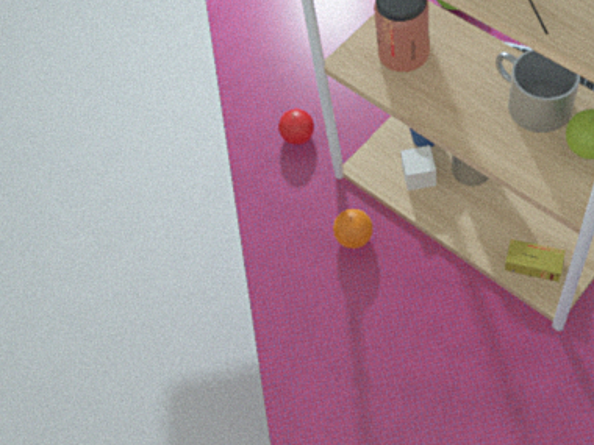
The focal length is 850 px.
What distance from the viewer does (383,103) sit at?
1217 mm

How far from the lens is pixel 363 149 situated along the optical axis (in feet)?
5.049

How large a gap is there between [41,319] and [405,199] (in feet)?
4.162

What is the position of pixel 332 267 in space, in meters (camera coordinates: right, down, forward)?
(0.060, 0.077, 1.451)

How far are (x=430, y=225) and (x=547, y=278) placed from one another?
21.3cm

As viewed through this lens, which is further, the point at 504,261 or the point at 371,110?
the point at 371,110

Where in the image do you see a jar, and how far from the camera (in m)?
(402, 25), 1.146 m

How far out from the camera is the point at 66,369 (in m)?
2.271

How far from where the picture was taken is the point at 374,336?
4.533 ft

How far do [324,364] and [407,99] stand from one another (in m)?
0.447

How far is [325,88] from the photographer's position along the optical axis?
4.285 ft

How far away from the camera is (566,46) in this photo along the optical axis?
85.5 cm

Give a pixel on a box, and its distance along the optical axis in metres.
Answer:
(535, 259), 1.352 metres

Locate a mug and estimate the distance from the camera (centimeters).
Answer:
[538,83], 119.2 centimeters

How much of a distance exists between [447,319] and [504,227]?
0.615 ft

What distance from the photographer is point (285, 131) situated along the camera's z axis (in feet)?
5.058

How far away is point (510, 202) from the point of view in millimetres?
1445

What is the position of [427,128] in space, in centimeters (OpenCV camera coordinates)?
(18.3, -13.1, 118.5)
